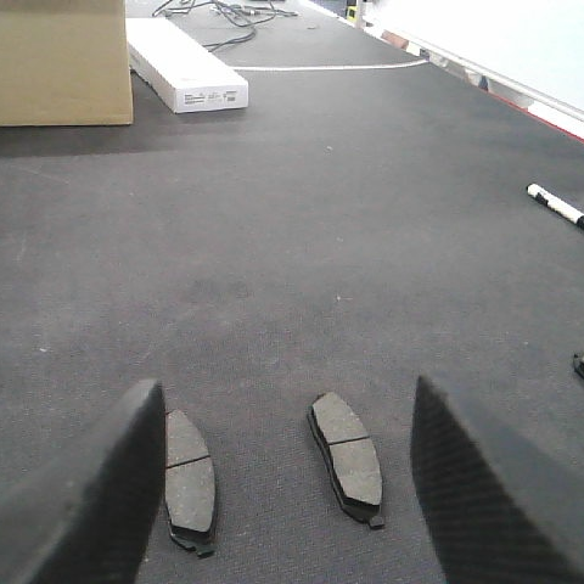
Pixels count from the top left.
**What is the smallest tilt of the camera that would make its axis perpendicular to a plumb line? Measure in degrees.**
35

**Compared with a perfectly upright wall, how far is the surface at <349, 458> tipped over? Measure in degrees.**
89

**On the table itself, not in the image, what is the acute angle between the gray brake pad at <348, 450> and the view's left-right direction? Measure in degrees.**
74

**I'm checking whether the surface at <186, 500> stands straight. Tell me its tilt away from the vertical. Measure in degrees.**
90

